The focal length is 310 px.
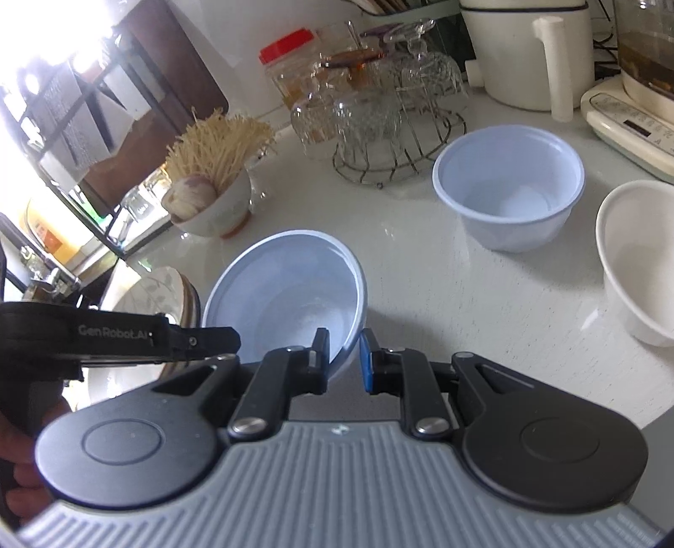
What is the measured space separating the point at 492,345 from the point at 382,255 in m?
0.12

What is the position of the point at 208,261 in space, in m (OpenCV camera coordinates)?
(-0.171, 0.000, 0.373)

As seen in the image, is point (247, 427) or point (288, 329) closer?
point (247, 427)

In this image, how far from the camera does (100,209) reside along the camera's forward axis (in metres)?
0.52

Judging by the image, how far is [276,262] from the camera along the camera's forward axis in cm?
20.0

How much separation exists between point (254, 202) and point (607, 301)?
410 millimetres

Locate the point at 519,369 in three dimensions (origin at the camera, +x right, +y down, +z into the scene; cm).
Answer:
(10.7, 6.4, 15.8)

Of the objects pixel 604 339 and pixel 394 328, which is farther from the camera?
pixel 394 328

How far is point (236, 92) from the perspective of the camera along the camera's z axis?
0.48 metres

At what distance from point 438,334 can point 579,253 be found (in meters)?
0.12

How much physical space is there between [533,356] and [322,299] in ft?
0.45

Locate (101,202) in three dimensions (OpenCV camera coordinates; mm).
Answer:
(-507, -125, 504)

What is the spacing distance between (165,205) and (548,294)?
15.49 inches

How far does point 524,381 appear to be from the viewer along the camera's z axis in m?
0.07

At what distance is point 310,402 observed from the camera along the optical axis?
7.96 inches

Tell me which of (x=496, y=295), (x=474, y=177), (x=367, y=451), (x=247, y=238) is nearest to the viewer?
(x=367, y=451)

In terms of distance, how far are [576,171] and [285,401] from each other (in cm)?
22.8

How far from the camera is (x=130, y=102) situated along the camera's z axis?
0.34 m

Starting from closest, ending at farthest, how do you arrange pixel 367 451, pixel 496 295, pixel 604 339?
1. pixel 367 451
2. pixel 604 339
3. pixel 496 295

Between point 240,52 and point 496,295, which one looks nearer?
point 496,295

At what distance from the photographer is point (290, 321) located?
19.8 centimetres

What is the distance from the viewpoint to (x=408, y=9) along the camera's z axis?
318 millimetres

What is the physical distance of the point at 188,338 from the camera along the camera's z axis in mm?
150
